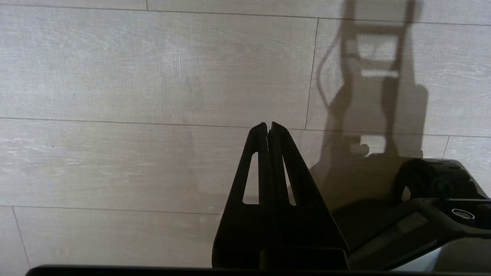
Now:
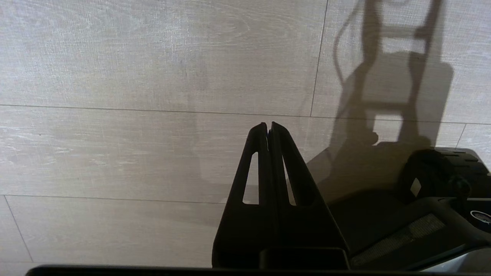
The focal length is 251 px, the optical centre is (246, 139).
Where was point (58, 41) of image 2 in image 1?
[78, 61]
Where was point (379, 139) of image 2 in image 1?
[370, 151]
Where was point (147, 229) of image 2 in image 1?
[149, 241]
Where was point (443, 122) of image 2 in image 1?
[428, 135]
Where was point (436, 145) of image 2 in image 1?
[424, 156]
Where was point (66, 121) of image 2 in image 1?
[79, 134]
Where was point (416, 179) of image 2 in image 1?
[405, 187]
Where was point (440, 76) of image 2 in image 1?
[419, 93]
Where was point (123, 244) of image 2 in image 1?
[124, 257]
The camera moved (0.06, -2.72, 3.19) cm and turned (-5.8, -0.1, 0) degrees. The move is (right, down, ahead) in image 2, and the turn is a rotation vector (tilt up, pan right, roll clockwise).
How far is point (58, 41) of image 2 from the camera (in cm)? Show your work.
Match in image 1: (78, 61)
Lens distortion: small
With the camera's turn undone = (78, 61) rotated by (5.8, 0.1, 0) degrees = (72, 32)
Parallax in x = 72 - 58 = 14 px
Pixels from centre = 72 - 246 = -174 px
Depth = (focal length * move right - pixels from centre * move ahead) / parallax = (251 * 0.06 - (-174) * 3.19) / 14 = (15.06 - (-555.06)) / 14 = 570.12 / 14 = 40.7 cm
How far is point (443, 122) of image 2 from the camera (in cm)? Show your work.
Match in image 1: (428, 135)
Lens distortion: small
With the camera's turn undone = (428, 135) rotated by (5.8, 0.1, 0) degrees = (430, 109)
Parallax in x = 430 - 443 = -13 px
Pixels from centre = 430 - 246 = 184 px
Depth = (focal length * move right - pixels from centre * move ahead) / parallax = (251 * 0.06 - 184 * 3.19) / (-13) = (15.06 - 586.96) / (-13) = -571.9 / (-13) = 44.0 cm
